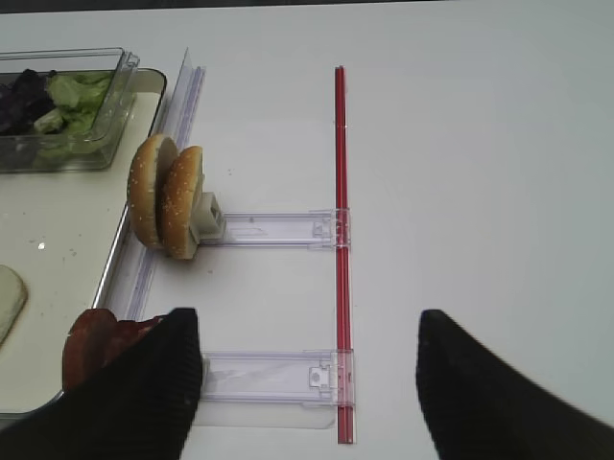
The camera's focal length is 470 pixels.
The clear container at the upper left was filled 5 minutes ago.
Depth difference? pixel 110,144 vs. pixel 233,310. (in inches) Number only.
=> 3.8
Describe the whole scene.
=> A white tabletop has a long thin red strip running along it and clear plastic pieces attached to its surface. On the left are bun-like pieces, some reddish-brown items, a pale board and a clear container holding green and dark purple pieces. Two dark, blurry gripper fingers reach in from the bottom edge.
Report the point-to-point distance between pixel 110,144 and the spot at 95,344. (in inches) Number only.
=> 9.3
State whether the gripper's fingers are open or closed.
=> The gripper's fingers are open, with a wide gap between them.
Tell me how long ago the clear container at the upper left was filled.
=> It was filled 5 minutes ago.
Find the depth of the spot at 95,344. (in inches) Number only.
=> 11.5
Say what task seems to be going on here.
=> Someone or something seems to be assembling burgers or sandwiches from buns and other ingredients.
